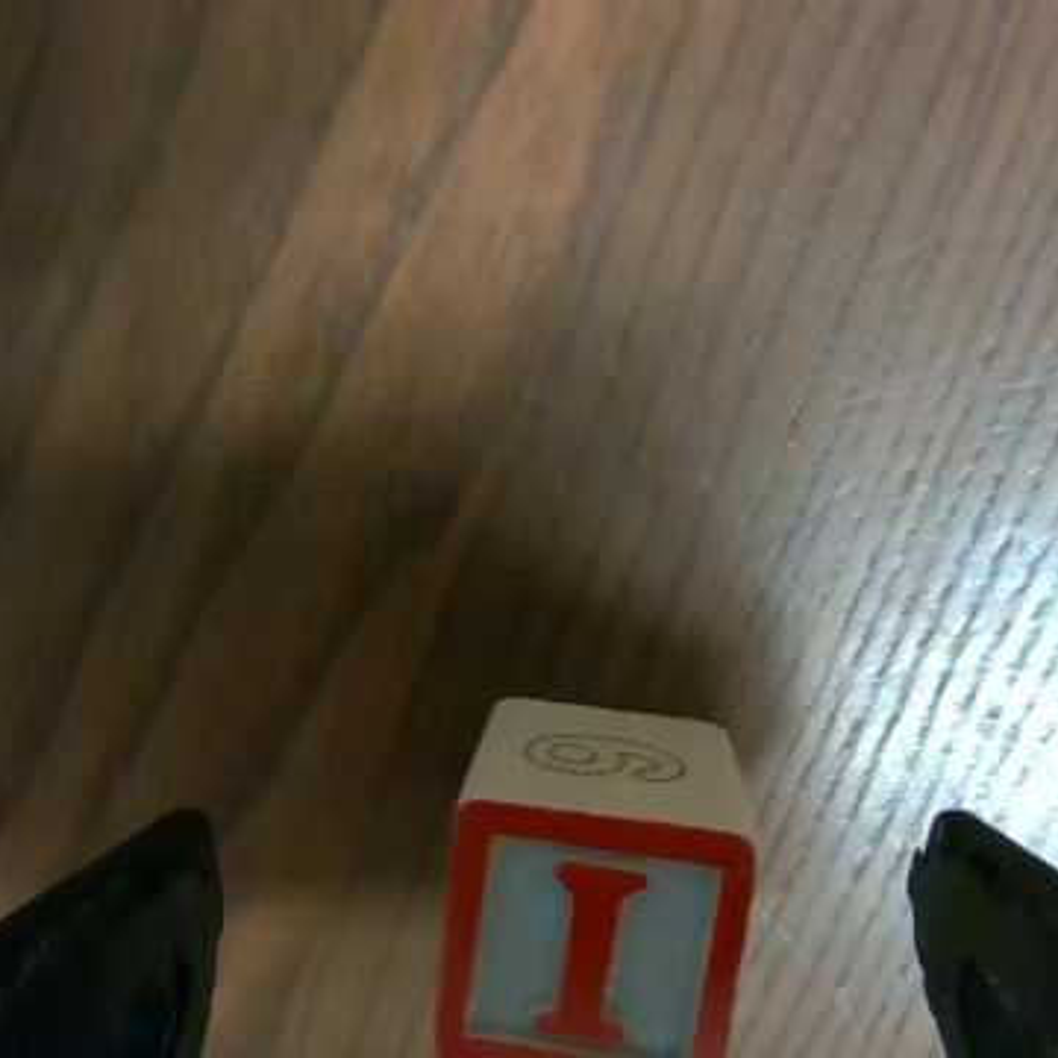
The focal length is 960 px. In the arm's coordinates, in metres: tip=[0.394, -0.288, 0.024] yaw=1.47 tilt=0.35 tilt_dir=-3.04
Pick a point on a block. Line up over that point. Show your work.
Block: at (601, 862)
Spot straight below the gripper: (549, 867)
Offset right in the image ≈ 0.006 m
Offset up in the image ≈ 0.002 m
Image right, in the arm's axes = (cos(yaw), sin(yaw)) = (cos(1.47), sin(1.47)) = (0.101, 0.995)
Image up, in the arm's axes = (-sin(yaw), cos(yaw)) = (-0.995, 0.101)
Move = offset right × image right + offset up × image up = 0.006 × (0.101, 0.995) + 0.002 × (-0.995, 0.101) = (-0.001, 0.006) m
New position = tip + move = (0.394, -0.288) + (-0.001, 0.006) = (0.393, -0.282) m
Length of the move = √((-0.001)² + 0.006²) = 0.006 m
Lined up before moving (within 0.02 m)? 0.006 < 0.02, so yes
